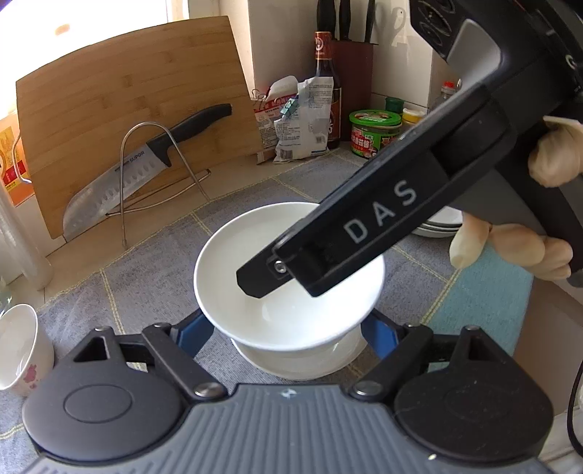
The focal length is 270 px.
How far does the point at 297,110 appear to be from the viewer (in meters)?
0.44

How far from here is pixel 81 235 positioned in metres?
0.36

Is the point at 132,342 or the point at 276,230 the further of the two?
the point at 276,230

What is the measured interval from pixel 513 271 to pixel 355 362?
0.825 feet

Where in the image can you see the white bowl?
[288, 292]

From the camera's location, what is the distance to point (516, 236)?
93 millimetres

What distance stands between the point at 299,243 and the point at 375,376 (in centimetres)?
4.1

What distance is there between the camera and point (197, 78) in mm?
328

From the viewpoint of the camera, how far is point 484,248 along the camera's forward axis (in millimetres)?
296

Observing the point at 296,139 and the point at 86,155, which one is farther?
the point at 296,139

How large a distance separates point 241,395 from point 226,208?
346mm

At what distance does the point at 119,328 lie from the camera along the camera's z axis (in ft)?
0.77

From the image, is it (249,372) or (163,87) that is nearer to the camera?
(249,372)

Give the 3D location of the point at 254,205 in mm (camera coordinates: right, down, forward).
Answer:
(-50, -58, 386)

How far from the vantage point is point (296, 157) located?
0.48 meters

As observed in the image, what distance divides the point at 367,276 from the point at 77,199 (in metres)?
0.35

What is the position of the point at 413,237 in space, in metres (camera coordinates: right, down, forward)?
(0.158, -0.010, 0.320)

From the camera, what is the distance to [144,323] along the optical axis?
0.791ft
